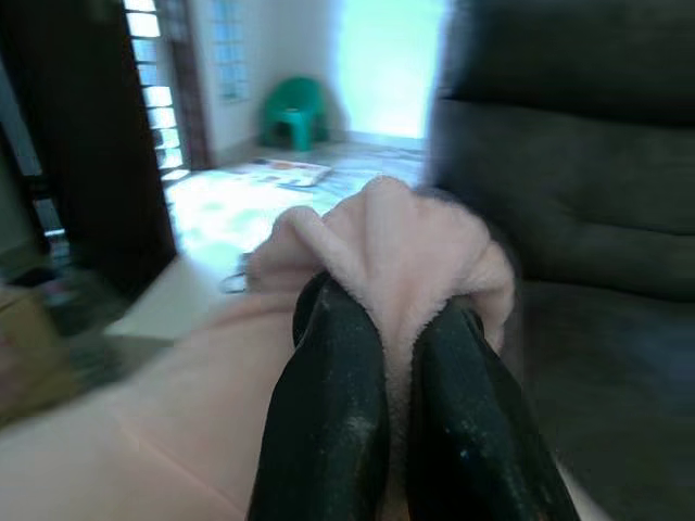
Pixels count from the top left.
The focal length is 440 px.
Input: Depth estimate for the point at (476, 115), please. In centimeters, please. Just the number.
Output: 85.1
Input: am i right that the point at (565, 227) is further from camera than the point at (469, 278)
True or false?
Output: True
Input: In this picture, how far from the camera is the point at (193, 371) (centimeters)? Just the number.
Output: 10.8
Input: How far off is the point at (469, 278) from the point at (193, 371) (centimeters)? Just the number.
Output: 7.0
Input: Depth check: which is nearer the camera, the point at (678, 100) or the point at (493, 266)?
Output: point at (493, 266)
Input: In this photo, does the point at (523, 111) lie less than 130 centimeters from the point the shot was taken from? True or false?
Output: True
